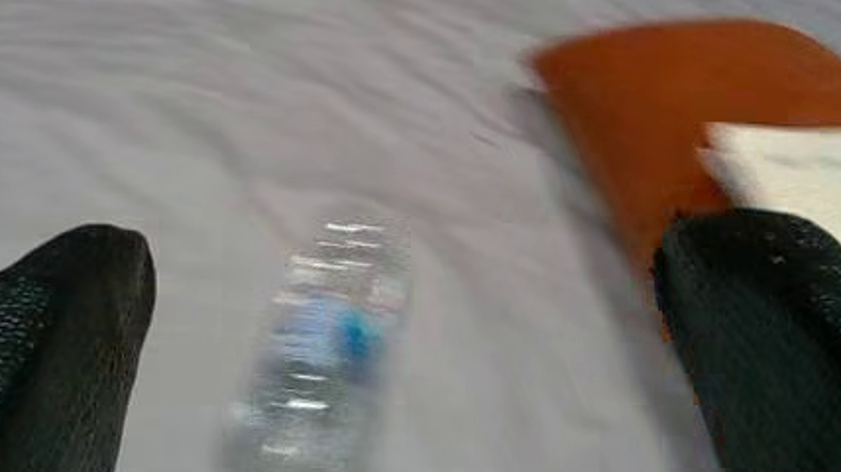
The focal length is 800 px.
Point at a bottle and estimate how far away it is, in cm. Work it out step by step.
Position in the image: (313, 372)
Edges: (257, 370), (374, 402)
Size in pixels = sqrt((374 - 257)^2 + (402 - 370)^2) = 121 px
True size ≈ 6.5 cm
Distance from the camera = focal length * true size / size in pixels = 800 * 6.5 / 121 = 43.0 cm
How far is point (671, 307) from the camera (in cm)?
9.9
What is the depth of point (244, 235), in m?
0.506
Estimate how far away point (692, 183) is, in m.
0.458
